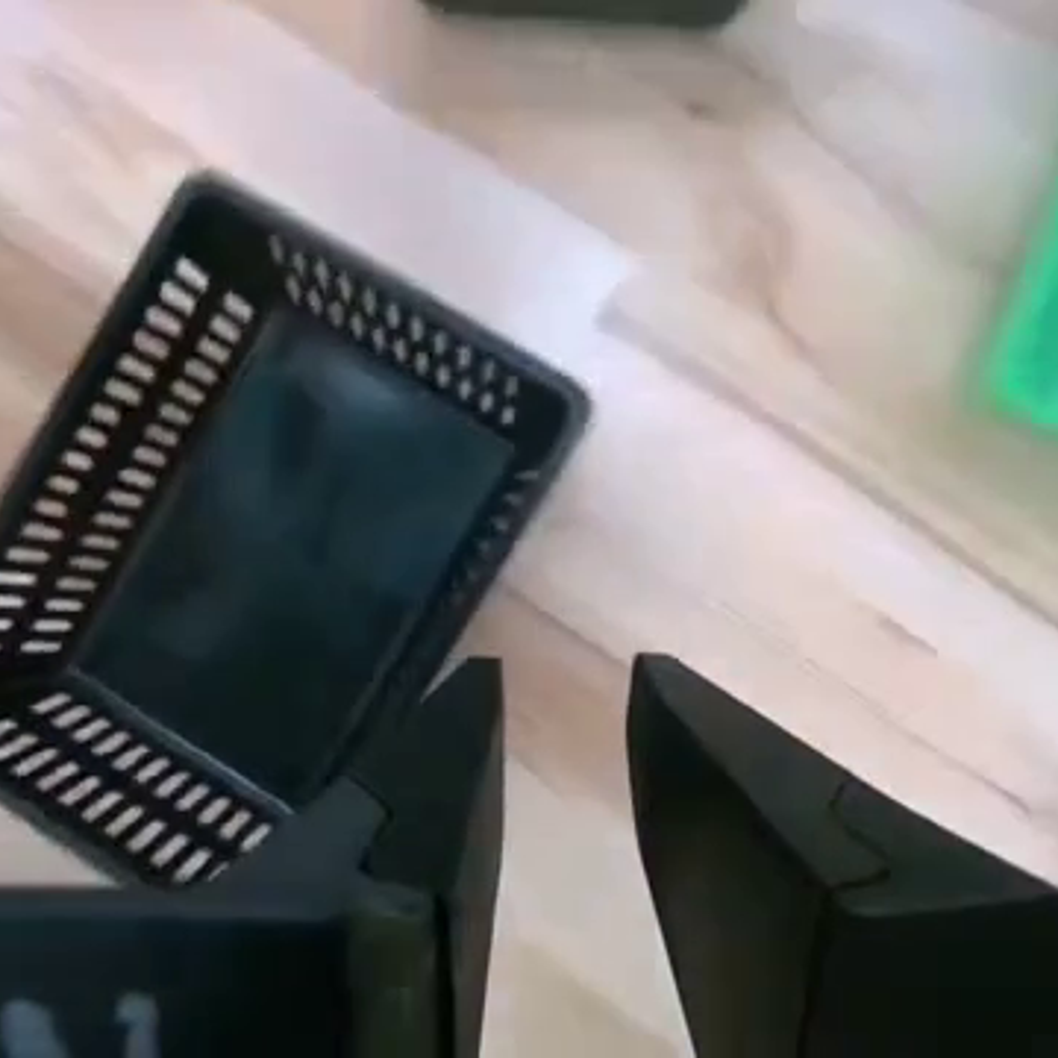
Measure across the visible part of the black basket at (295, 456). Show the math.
Physical span: about 15.5 cm
Edges: (68, 841), (395, 283)
Span in pixels = sqrt((395 - 68)^2 + (841 - 283)^2) = 647 px
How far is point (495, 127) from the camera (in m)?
0.277
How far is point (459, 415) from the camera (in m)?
0.273
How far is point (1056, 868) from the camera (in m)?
0.255
